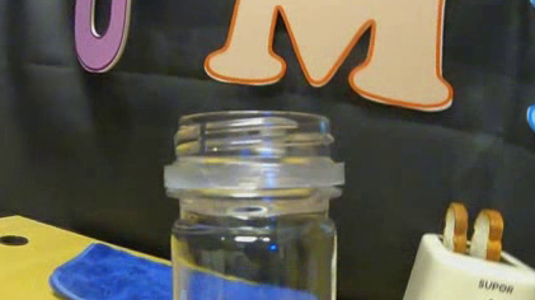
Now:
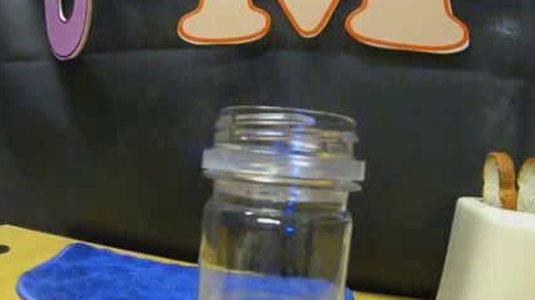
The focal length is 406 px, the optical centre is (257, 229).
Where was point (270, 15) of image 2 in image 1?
[285, 62]
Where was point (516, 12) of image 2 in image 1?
[499, 76]
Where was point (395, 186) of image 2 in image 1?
[378, 221]
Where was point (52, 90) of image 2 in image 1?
[76, 97]
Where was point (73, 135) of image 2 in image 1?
[94, 144]
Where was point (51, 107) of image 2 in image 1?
[74, 112]
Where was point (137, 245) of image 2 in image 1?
[151, 250]
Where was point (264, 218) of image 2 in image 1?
moved
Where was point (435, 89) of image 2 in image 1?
[417, 141]
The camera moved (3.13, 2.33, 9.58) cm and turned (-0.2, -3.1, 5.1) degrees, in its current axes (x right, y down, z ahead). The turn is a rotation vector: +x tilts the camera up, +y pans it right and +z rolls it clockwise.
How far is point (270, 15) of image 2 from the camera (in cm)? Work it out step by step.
Same point in image 1: (285, 62)
Lens distortion: too large to triangulate
Estimated depth ≈ 46.3 cm
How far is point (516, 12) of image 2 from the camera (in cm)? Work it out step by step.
Same point in image 1: (499, 76)
Lens distortion: too large to triangulate
Estimated depth ≈ 35.3 cm
